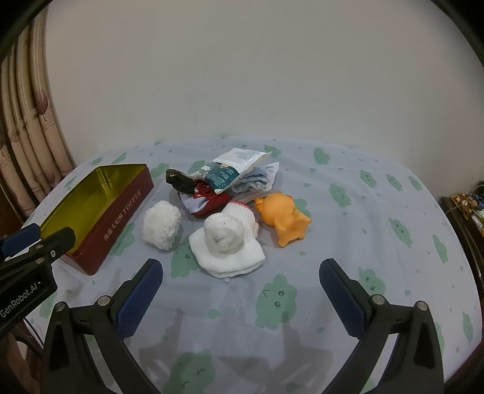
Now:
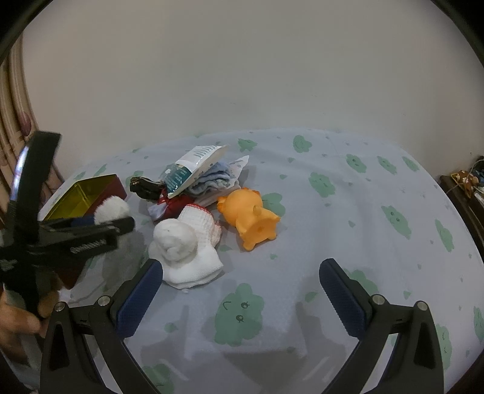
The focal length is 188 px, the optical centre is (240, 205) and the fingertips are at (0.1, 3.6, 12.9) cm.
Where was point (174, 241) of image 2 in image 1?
[228, 233]
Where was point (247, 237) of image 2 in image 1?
[283, 235]
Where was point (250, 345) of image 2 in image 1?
[285, 328]
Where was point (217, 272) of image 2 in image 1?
[259, 263]
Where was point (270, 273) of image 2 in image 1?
[301, 267]
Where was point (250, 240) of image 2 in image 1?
[285, 237]
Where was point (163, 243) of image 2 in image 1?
[217, 234]
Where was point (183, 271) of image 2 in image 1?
[227, 261]
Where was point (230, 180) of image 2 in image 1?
[267, 183]
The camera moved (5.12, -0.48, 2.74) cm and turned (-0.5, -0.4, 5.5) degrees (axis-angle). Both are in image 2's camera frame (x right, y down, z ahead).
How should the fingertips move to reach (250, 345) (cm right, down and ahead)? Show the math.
Same point in image 1: (285, 328)
Lens distortion: too large to triangulate
Depth by eye ≈ 13.3 cm
Right of the camera ≈ 0.9 cm
Down from the camera ≈ 12.3 cm
From the fingertips = (right, down, depth) - fingertips = (0.9, 12.3, 13.3) - (0.1, 3.6, 12.9) = (0.8, 8.7, 0.4) cm
Would closing now pinch that exact spot? no
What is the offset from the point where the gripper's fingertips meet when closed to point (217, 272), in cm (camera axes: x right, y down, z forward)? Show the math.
Same point in image 1: (259, 263)
Lens distortion: small
With the camera's turn undone = (259, 263) rotated by (0.5, 0.4, -5.5) degrees = (266, 259)
Parallax in x = 266 - 217 = 49 px
Pixels from centre = 266 - 240 = 26 px
Depth = (focal length × move right - pixels from centre × move ahead) / parallax = (188 × 5.12 - 26 × 2.74) / 49 = (962.56 - 71.24) / 49 = 891.32 / 49 = 18.2 cm
Right of the camera ≈ -2.3 cm
Down from the camera ≈ 6.7 cm
From the fingertips = (right, down, depth) - fingertips = (-2.3, 6.7, 18.2) - (0.1, 3.6, 12.9) = (-2.4, 3.1, 5.3) cm
Would closing now pinch that exact spot? no
